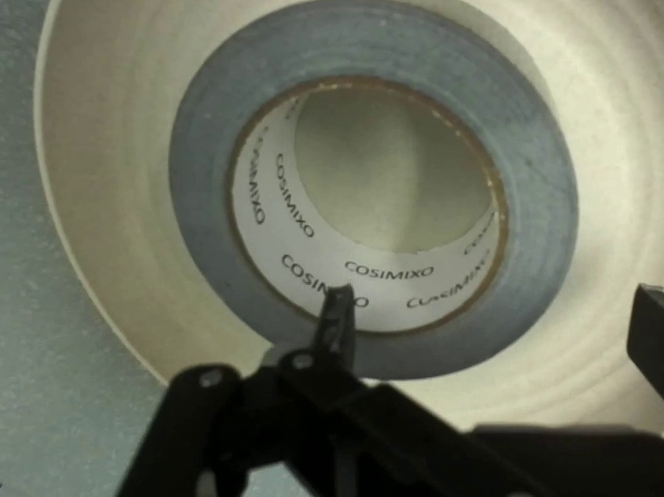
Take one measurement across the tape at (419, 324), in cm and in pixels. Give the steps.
Real size ≈ 12.2 cm
Edge pixels: (177, 112), (570, 259)
Apparent size = √((570 − 177)² + (259 − 112)²) = 420 px
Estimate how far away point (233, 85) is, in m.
0.146
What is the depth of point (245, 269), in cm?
17.4
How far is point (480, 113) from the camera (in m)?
0.136
